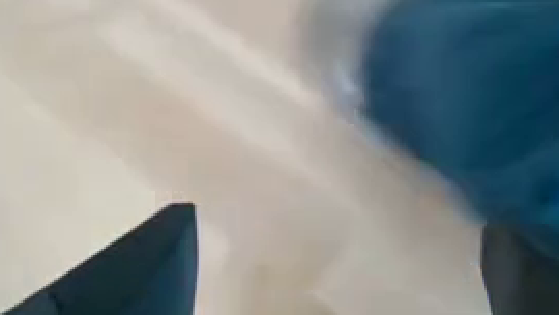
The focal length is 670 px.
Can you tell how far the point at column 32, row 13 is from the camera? It's roughly 38.9 centimeters from the lens.
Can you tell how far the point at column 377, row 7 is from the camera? It's roughly 37.6 centimeters from the lens.
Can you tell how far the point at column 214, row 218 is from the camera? It's roughly 36.6 centimeters from the lens.
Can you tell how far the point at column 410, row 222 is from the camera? It's roughly 36.0 centimeters from the lens.
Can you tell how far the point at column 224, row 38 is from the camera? It's roughly 37.9 centimeters from the lens.
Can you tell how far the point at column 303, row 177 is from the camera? It's roughly 36.7 centimeters from the lens.
